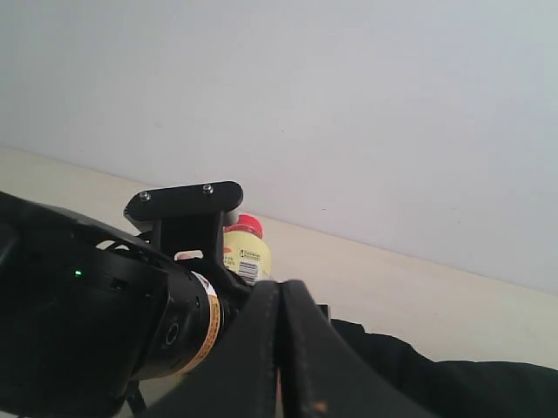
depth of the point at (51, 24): 752 millimetres
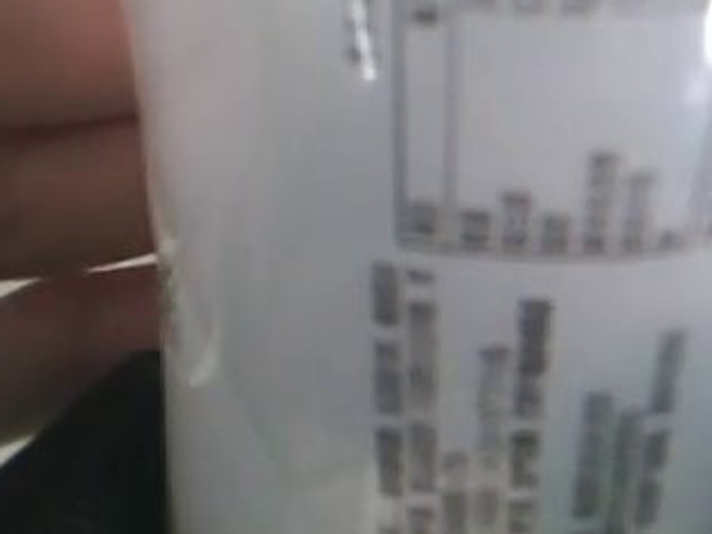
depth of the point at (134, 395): 108 millimetres
